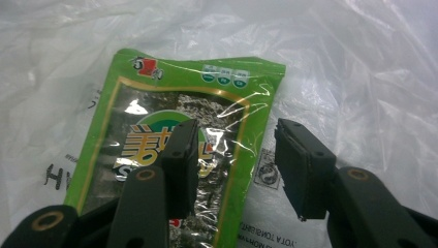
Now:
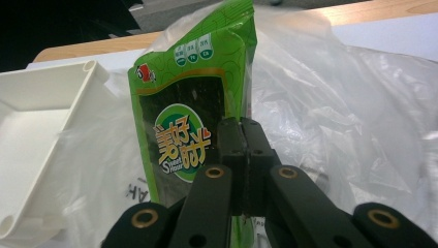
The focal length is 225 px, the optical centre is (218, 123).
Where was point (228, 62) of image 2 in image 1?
moved
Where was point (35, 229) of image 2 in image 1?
out of view
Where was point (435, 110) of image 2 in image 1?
out of view
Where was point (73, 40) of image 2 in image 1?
out of view
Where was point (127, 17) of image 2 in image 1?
out of view
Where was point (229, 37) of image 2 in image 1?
moved
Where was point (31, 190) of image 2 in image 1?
out of view
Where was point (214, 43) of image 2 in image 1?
moved
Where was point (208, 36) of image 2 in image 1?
moved
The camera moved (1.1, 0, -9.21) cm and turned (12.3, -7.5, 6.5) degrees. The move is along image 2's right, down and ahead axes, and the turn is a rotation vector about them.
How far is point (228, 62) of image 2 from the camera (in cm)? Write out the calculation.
Same point in image 1: it moved, so can't triangulate
Depth ≈ 10.7 cm
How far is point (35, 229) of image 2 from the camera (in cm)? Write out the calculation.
Same point in image 1: out of view, so can't triangulate
Depth ≈ 20.1 cm
